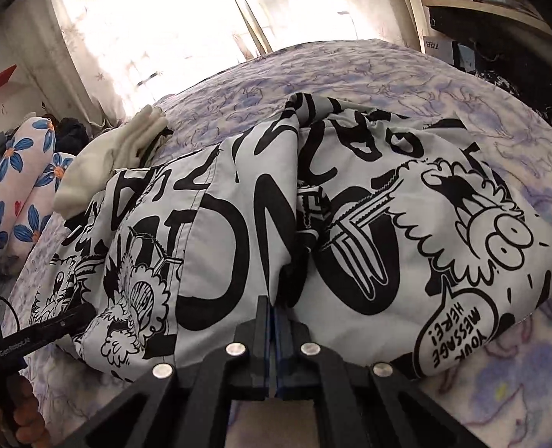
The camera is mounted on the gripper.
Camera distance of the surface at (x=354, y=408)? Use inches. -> 1.8 inches
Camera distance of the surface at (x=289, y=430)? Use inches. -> 3.7 inches
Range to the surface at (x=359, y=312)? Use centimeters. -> 11.0 centimeters
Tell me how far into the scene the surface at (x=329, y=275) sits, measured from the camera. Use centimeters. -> 13.0 centimeters
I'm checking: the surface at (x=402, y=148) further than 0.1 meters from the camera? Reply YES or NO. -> YES
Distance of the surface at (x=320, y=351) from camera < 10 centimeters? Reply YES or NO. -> YES
